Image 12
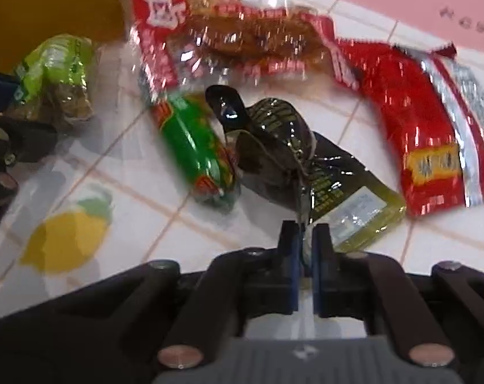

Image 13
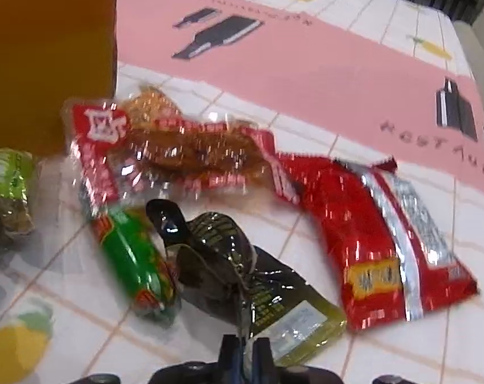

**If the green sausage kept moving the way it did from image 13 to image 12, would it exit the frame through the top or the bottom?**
the top

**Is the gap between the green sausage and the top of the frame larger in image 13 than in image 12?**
yes

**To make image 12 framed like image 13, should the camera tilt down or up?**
up

